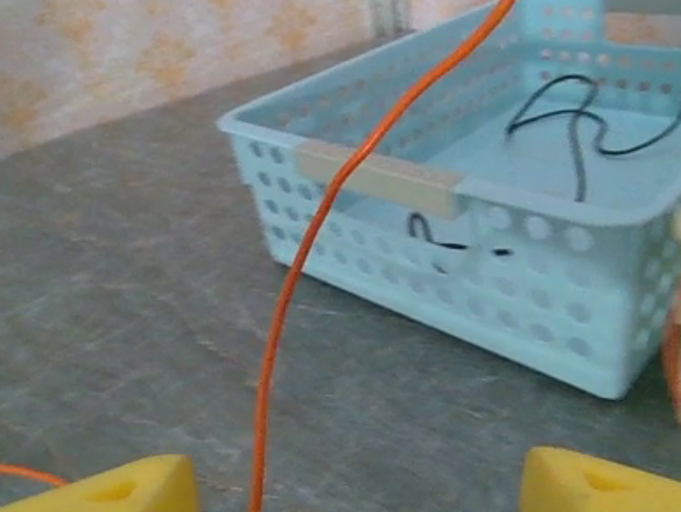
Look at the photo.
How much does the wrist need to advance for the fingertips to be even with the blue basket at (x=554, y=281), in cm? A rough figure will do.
13 centimeters
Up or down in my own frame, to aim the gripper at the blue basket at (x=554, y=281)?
down
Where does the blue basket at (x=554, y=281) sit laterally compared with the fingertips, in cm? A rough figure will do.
7 centimeters right
